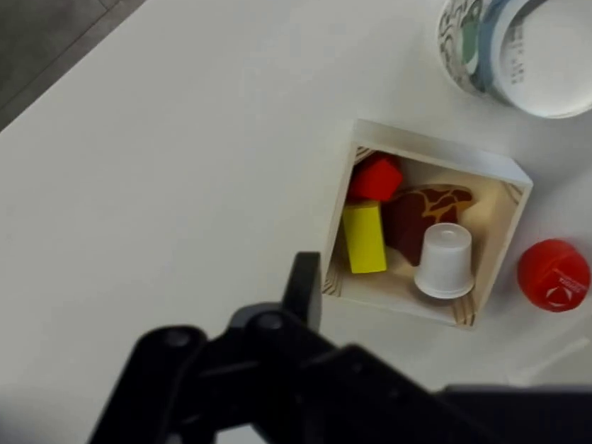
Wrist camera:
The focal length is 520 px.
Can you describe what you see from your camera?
I see a white surface with a small open box holding a red piece, a yellow block, a brown steak-shaped piece and a white pod. A round red object sits to the right of the box, and a white tub with a printed pattern is at the top right. Part of a black gripper is visible at the bottom.
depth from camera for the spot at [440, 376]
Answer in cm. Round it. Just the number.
50
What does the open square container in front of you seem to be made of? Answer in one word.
Wood
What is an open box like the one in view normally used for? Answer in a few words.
Holding or storing small items
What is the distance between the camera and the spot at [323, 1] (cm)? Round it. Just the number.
38
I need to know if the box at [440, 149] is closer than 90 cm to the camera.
yes
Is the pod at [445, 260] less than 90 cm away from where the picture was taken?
yes
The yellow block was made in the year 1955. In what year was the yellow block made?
In 1955
